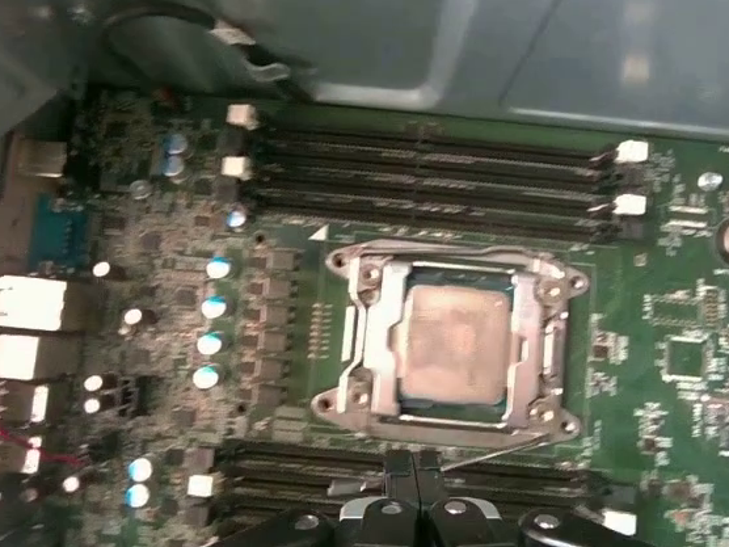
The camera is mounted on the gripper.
> Q: distance between the thin metal locking lever at (485, 455) and the green motherboard at (695, 358)? Tell me briefly.
About 92 millimetres apart.
> How far away does the point at (251, 440) sit from the point where this was shot? Tell me briefly.
Roughly 199 millimetres.
> what is distance of the thin metal locking lever at (485, 455) to the camera
Tell me briefly.
Roughly 197 millimetres from the viewpoint.
> How far back from the lens is the point at (306, 411)? Tell me briefly.
It's 200 millimetres away.
> Find the distance between the cpu cover at (530, 333) and the camera. Tell me briefly.
Somewhere near 195 millimetres.
> Please tell me whether the point at (628, 541) or the green motherboard at (695, 358) is farther from the camera. Tell me briefly.
The green motherboard at (695, 358) is the more distant one.
> Which of the point at (142, 49) or the point at (506, 135) is the shorter distance from the camera? Tell me briefly.
Closer: the point at (142, 49)
